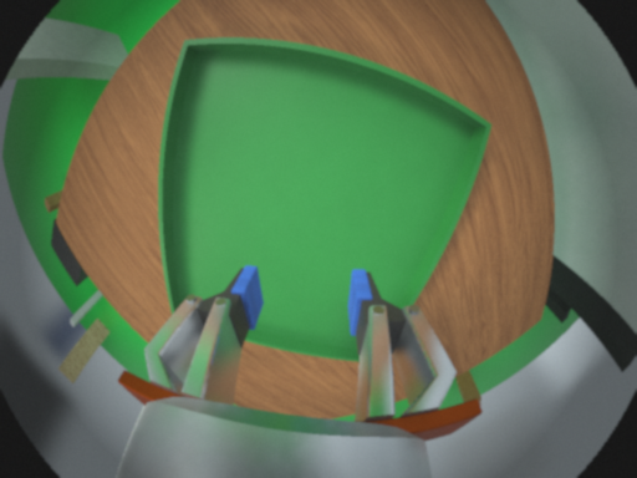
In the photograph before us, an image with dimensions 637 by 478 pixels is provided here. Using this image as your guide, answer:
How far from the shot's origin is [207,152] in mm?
167

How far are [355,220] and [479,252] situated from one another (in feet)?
0.53

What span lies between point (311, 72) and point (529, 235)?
0.32 m

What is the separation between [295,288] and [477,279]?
0.23 m

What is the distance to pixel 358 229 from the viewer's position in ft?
0.65

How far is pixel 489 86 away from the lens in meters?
0.13

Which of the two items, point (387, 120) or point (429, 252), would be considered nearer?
point (387, 120)

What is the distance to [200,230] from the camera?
20.0 centimetres

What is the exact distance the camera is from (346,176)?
0.18m

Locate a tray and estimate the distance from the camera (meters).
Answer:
(307,182), 0.180 meters

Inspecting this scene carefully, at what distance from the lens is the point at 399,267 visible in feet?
0.70

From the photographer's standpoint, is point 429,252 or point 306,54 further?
point 429,252

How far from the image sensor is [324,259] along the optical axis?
8.32 inches

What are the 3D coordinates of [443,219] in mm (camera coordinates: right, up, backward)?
(121, 19, -188)

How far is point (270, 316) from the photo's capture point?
0.25 m

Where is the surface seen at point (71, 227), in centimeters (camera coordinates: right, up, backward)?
(-43.1, 2.1, -20.3)

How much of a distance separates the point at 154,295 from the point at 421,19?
45.6 centimetres
